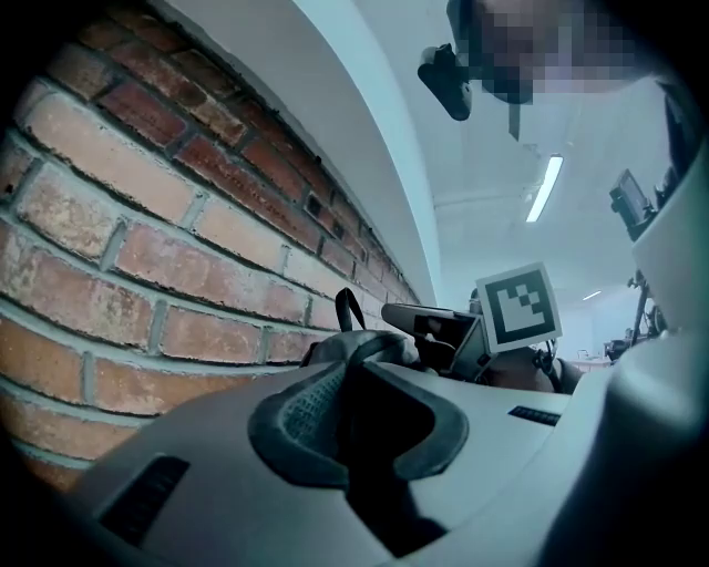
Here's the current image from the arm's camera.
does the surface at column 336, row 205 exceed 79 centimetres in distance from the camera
no
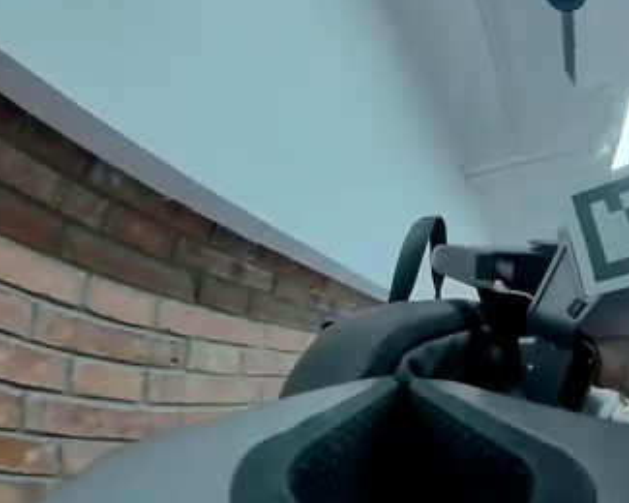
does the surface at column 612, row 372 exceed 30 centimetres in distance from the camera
no
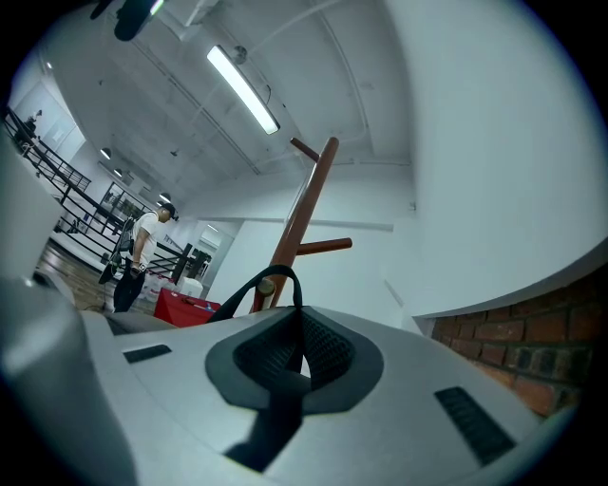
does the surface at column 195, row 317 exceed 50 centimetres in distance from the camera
yes
